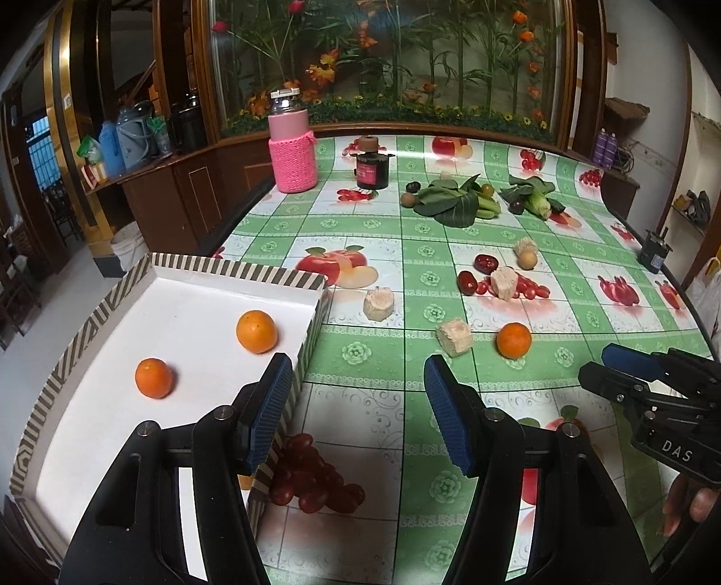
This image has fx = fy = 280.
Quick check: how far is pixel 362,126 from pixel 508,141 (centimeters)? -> 68.9 centimeters.
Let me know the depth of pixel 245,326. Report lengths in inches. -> 7.9 inches.
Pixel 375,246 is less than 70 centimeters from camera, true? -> Yes.
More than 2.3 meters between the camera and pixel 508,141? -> No.
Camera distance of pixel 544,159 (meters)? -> 0.478 meters.
